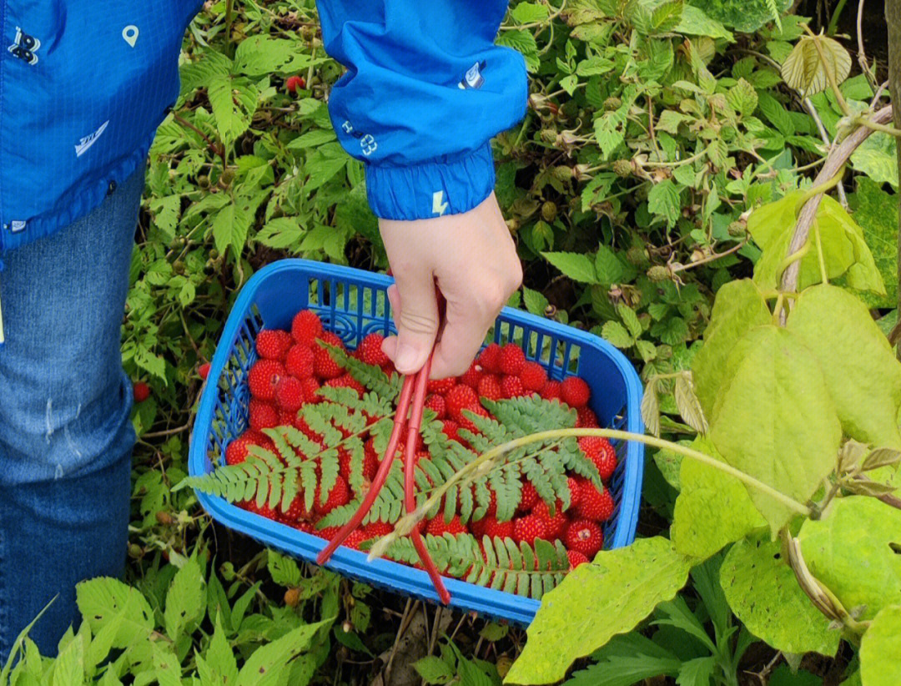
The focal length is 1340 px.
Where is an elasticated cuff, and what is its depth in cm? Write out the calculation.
Position in the image: (430, 186)
Opposite edges: (369, 198), (494, 174)
Span in the image = √((494 - 369)² + (198 - 174)²) = 127 px
True span ≈ 6.6 cm
Depth = focal length × true span / span in the image = 1340 × 6.6 / 127 = 69.6 cm
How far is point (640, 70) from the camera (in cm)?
99.4
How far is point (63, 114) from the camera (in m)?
0.758
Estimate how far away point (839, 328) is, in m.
0.529
